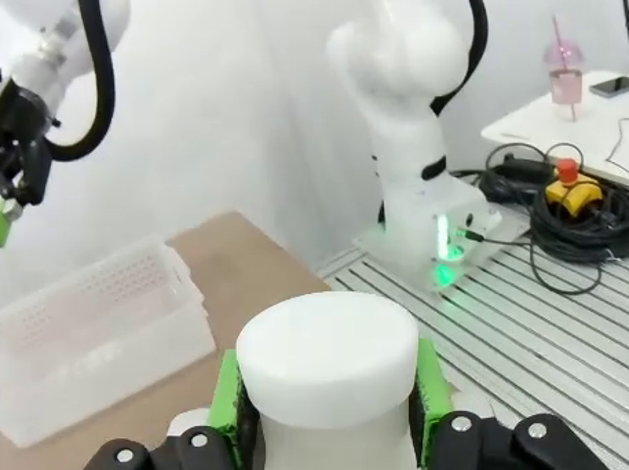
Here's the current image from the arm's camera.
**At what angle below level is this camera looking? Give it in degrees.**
about 30 degrees

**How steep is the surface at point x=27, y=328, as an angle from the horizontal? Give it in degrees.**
about 87 degrees

